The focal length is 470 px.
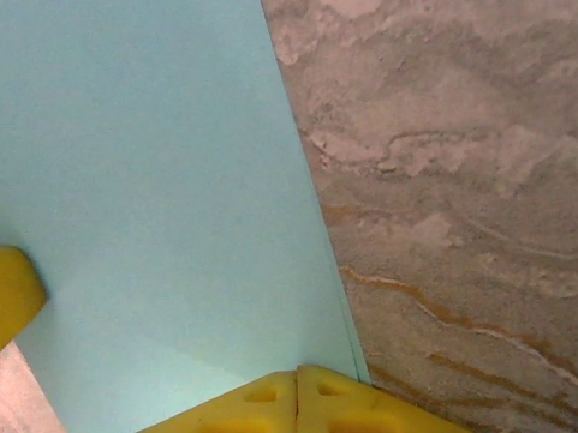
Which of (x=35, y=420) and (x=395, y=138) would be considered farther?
(x=35, y=420)

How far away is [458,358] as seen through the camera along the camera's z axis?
0.07 m

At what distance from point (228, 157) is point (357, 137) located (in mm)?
25

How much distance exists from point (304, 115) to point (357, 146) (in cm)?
1.1

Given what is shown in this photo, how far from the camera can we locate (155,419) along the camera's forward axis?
0.392 feet

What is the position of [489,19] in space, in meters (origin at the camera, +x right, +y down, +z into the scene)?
(0.022, -0.022, 0.052)

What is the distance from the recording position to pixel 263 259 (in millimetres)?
85

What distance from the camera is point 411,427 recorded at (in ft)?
0.22

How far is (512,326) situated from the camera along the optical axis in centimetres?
6.1

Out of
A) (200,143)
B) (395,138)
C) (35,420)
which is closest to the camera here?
(395,138)

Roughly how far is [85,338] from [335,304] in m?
0.07

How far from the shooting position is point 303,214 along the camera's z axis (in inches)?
3.11

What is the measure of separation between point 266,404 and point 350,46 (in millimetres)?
56

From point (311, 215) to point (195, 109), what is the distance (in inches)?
1.10

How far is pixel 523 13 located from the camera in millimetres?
49

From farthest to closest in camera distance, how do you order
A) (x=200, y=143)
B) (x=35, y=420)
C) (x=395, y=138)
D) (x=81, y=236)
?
(x=35, y=420) > (x=81, y=236) > (x=200, y=143) > (x=395, y=138)

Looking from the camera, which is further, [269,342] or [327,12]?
[269,342]

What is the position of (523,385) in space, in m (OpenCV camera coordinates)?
(0.032, 0.023, 0.063)

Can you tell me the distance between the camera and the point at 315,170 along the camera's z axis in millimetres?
76

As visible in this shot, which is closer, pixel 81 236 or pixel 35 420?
pixel 81 236

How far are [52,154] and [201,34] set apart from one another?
48mm

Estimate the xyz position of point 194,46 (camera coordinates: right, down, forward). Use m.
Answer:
(-0.016, -0.029, 0.079)

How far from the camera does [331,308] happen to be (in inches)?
3.23
